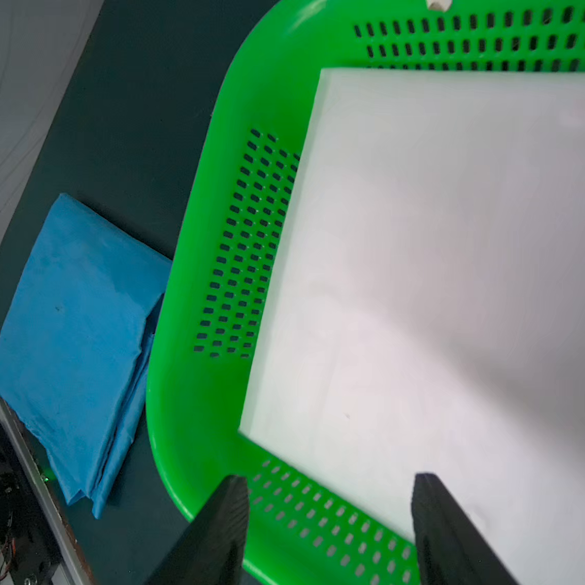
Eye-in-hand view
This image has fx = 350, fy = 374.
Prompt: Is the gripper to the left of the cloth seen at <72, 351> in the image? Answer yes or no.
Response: No.

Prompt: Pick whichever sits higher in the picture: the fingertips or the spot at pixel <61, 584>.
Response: The fingertips.

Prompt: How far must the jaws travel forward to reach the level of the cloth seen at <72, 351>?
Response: 0.234m.

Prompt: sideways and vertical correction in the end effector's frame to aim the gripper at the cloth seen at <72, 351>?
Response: Left: 0.252m / down: 0.113m.

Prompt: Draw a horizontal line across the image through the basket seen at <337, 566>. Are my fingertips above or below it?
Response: Above.

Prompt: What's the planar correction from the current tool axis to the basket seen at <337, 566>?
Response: Right: 0.009m / down: 0.079m.

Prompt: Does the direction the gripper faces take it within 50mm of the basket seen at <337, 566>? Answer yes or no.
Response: No.

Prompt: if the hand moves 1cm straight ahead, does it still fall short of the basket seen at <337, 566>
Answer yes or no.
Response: Yes.

